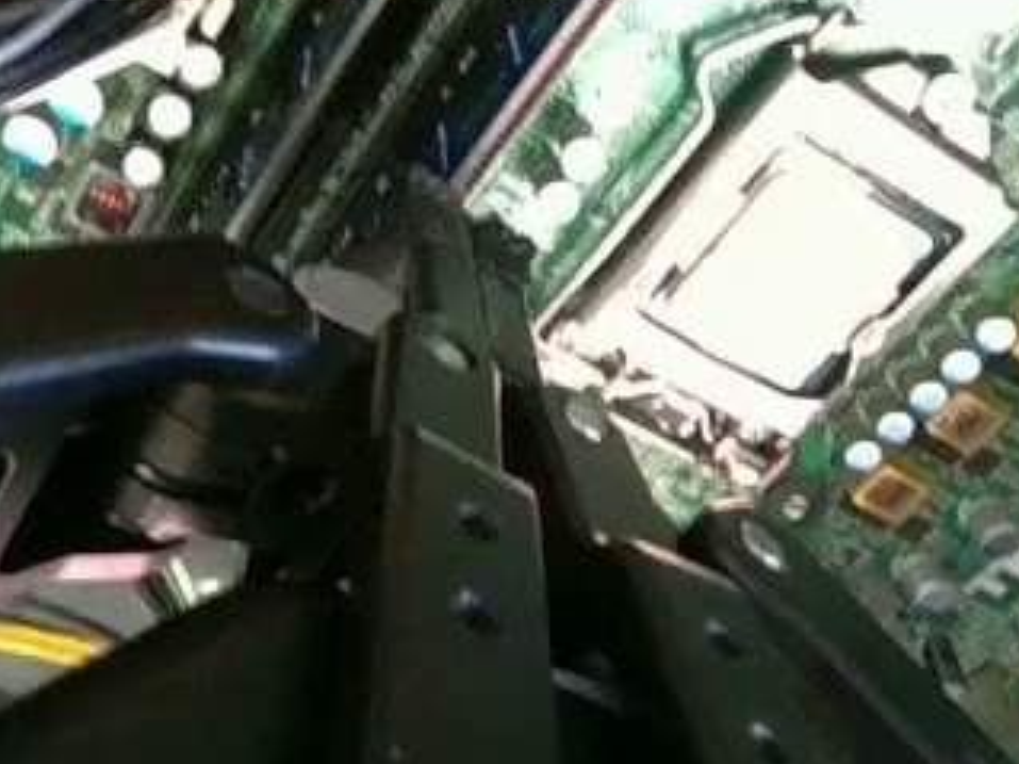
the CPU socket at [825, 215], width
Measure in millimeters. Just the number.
54
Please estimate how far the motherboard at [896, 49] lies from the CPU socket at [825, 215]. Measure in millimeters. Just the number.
25
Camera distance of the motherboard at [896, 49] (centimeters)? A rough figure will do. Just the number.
18
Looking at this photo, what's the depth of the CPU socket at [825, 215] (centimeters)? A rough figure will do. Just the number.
19
